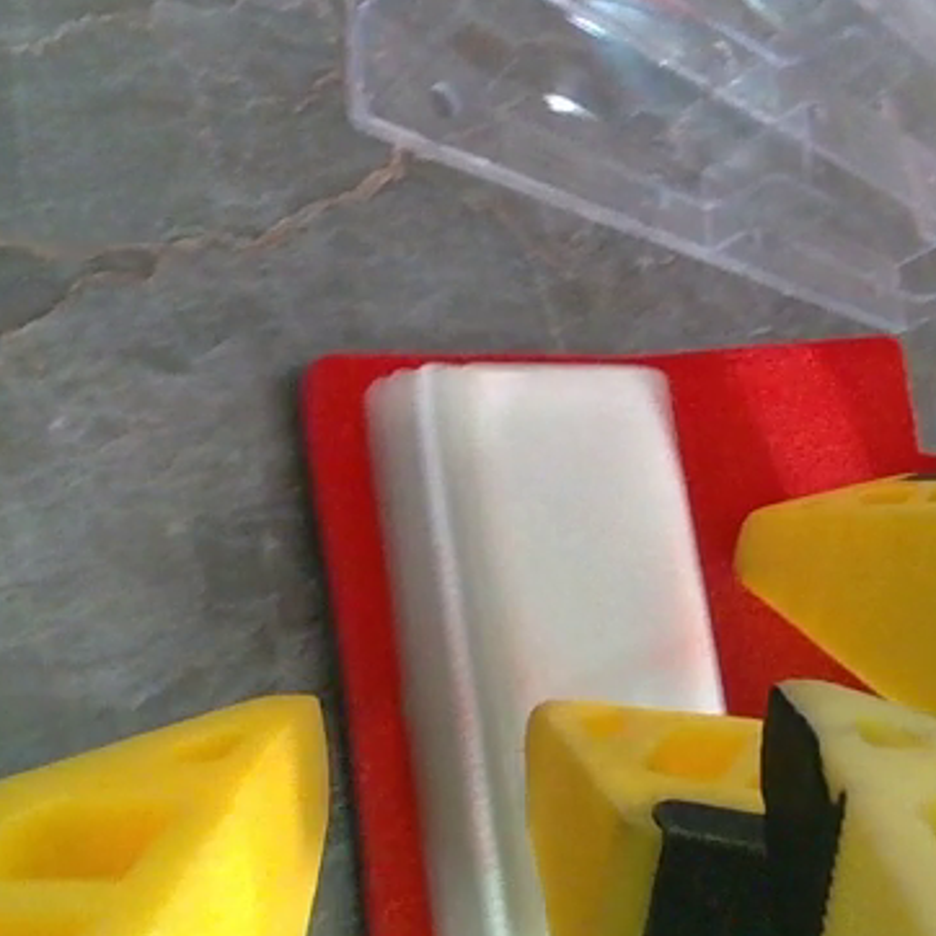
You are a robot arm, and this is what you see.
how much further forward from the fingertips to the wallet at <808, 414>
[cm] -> 14 cm
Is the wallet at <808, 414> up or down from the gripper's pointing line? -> down
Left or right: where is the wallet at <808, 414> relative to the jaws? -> right
